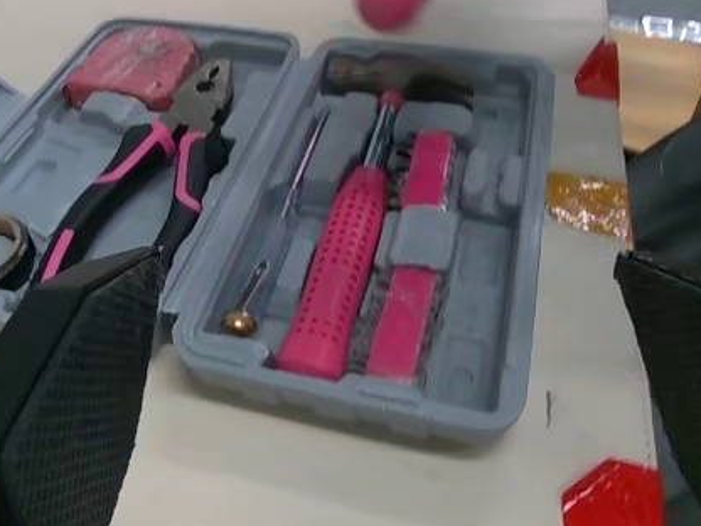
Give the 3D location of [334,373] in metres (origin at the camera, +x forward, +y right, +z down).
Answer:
(0.229, -0.005, 0.037)

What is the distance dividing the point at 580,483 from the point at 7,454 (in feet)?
0.654

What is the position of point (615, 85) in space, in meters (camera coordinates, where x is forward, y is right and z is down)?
(0.350, 0.142, -0.095)

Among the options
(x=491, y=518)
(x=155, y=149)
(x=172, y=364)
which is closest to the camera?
(x=491, y=518)

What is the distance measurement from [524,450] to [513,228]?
9.1 cm

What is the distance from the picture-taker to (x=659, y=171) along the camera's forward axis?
1.479 feet

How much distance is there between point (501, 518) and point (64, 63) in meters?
0.303

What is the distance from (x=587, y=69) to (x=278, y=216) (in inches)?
7.68

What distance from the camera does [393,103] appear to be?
315 mm

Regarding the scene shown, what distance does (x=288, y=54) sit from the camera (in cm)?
33.9

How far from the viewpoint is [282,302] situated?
0.254 m

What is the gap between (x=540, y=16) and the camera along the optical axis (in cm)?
38.2

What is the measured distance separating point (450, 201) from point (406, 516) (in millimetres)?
128

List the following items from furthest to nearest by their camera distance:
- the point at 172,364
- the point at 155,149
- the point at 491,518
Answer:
the point at 155,149, the point at 172,364, the point at 491,518

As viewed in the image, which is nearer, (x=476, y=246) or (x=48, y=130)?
(x=476, y=246)

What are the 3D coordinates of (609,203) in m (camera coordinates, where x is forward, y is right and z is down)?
(0.299, 0.116, -0.027)

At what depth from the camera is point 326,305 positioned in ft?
0.791

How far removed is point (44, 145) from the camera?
1.049 ft

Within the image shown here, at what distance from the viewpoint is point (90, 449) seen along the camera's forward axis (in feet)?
0.243

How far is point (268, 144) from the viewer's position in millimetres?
296

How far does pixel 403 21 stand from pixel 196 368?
137mm

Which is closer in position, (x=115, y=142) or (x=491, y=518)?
(x=491, y=518)

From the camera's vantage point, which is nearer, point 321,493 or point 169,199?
point 321,493
